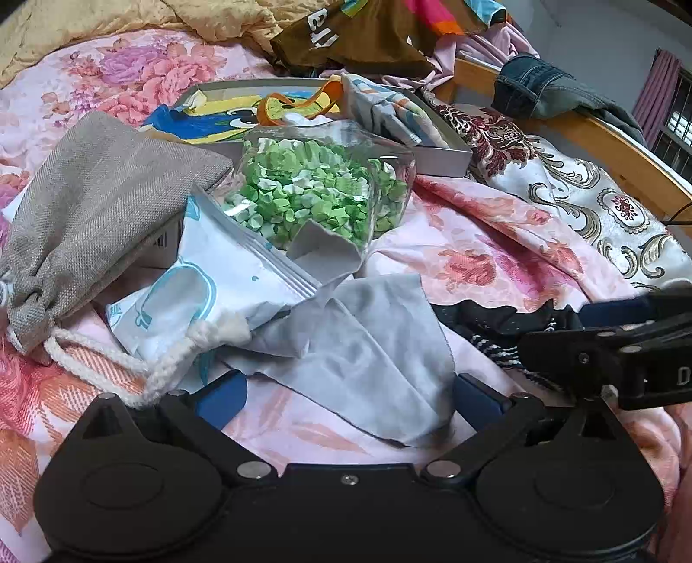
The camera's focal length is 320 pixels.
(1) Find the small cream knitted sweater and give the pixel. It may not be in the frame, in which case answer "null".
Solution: null
